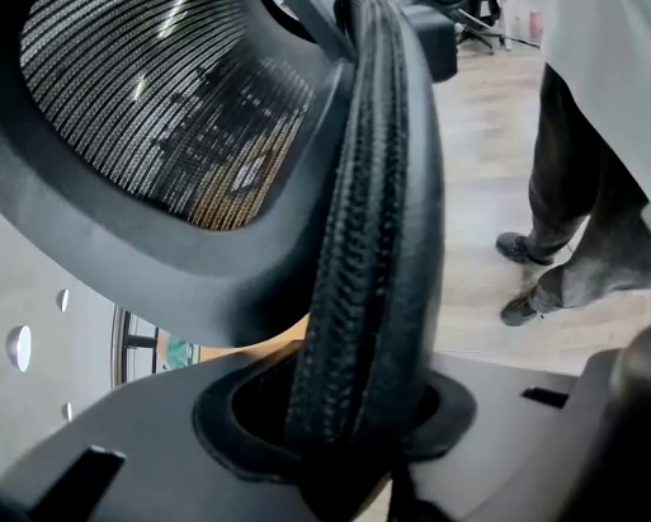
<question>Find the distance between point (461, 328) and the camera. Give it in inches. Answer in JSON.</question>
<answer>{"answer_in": 32.1}</answer>
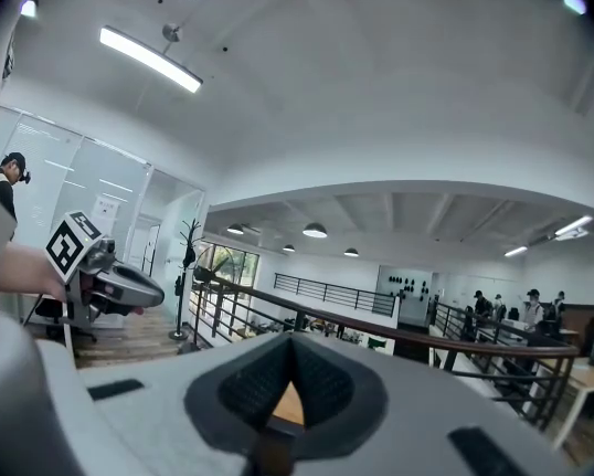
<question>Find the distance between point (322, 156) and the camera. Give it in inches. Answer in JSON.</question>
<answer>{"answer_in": 71.9}</answer>
